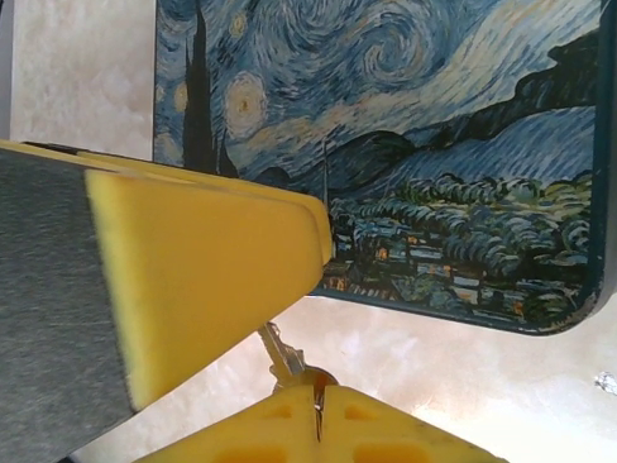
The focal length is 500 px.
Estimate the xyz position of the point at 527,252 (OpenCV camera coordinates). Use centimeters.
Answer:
(4.8, 0.5, 10.8)

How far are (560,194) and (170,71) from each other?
160mm

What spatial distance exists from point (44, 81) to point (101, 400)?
514mm

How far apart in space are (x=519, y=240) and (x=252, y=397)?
213 mm

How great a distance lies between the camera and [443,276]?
12.2 cm

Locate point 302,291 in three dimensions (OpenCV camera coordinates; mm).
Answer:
(-1, 11, 89)

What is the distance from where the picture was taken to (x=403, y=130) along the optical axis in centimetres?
12.9

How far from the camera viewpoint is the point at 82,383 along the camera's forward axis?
0.072 m

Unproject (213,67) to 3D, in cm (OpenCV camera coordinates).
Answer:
(-3.5, -6.1, 18.4)

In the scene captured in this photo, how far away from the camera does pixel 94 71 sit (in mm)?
419

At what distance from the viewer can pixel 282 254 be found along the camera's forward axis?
3.39 inches

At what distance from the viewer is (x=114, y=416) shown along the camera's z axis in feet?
0.239

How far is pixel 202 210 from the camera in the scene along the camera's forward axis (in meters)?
0.077

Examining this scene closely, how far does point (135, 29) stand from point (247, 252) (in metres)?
0.351

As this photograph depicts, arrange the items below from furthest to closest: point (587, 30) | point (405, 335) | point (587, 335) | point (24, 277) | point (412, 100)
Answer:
1. point (405, 335)
2. point (587, 335)
3. point (412, 100)
4. point (587, 30)
5. point (24, 277)

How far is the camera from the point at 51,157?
0.227ft

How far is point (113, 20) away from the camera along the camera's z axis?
15.65 inches

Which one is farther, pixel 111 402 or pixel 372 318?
pixel 372 318

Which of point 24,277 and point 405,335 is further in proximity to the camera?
point 405,335

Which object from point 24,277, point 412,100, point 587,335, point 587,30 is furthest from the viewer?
point 587,335

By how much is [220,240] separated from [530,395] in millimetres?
151

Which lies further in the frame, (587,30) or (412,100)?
(412,100)

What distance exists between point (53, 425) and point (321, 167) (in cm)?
9.8
